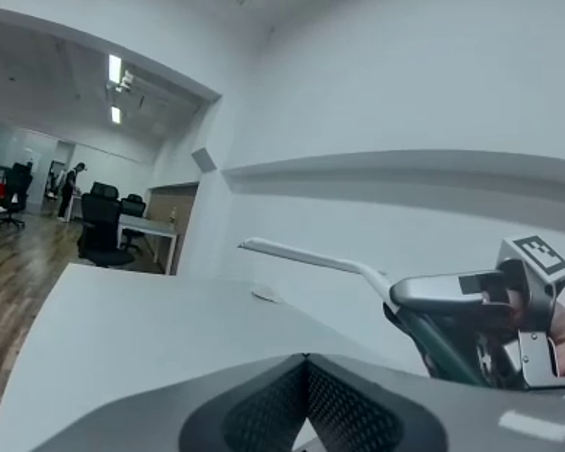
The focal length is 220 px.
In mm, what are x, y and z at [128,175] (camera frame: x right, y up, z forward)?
(-3875, 1323, 5057)

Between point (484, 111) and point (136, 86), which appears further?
point (136, 86)

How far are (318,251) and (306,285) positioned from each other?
0.180 meters

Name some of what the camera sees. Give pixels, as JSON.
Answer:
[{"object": "squeegee", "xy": [312, 261]}]

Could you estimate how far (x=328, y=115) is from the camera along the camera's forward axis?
39.55 inches

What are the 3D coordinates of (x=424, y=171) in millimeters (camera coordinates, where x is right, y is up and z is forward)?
(547, 227, 752)

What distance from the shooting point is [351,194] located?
38.97 inches

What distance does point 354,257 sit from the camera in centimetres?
90.0

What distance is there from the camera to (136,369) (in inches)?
14.52

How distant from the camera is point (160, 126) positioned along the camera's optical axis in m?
5.300

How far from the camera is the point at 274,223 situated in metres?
1.368

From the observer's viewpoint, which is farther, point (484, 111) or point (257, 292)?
point (257, 292)

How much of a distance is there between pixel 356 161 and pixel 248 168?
83.7 centimetres

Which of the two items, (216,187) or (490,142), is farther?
(216,187)

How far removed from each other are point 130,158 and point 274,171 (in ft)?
17.872

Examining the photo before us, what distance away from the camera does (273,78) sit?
5.263 ft

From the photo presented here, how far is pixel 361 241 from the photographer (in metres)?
0.893

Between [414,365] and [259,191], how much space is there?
1377 mm
